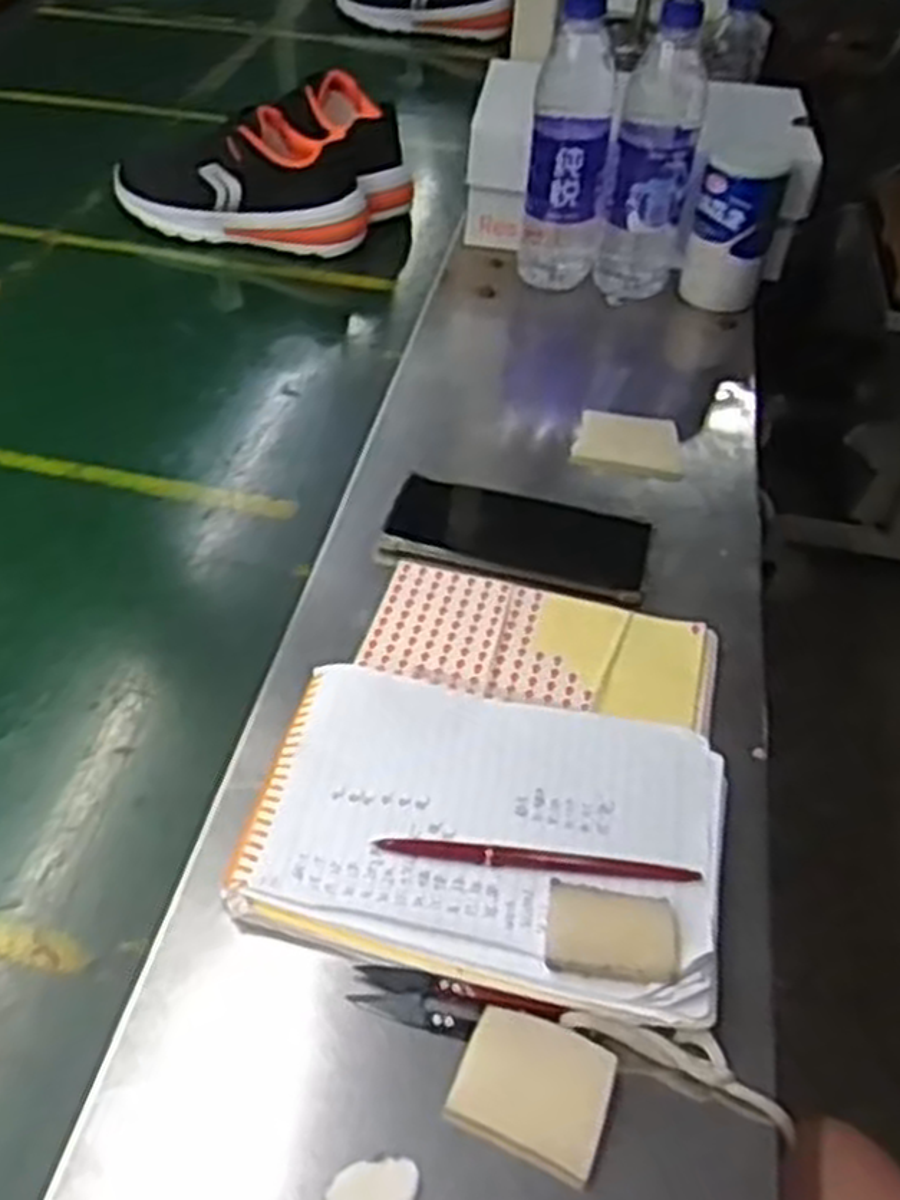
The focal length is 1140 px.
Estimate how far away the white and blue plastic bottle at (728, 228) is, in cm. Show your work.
Edge pixels: (753, 143), (712, 312)
Real size ≈ 14.2 cm
Size in pixels = √((753 − 712)² + (312 − 143)²) = 174 px
Distance from the camera = focal length × real size / size in pixels = 1140 × 14.2 / 174 = 93.0 cm
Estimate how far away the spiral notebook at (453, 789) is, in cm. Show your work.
Edge pixels: (244, 826), (718, 918)
Real size ≈ 22.8 cm
Size in pixels = √((718 − 244)² + (918 − 826)²) = 483 px
Distance from the camera = focal length × real size / size in pixels = 1140 × 22.8 / 483 = 53.8 cm
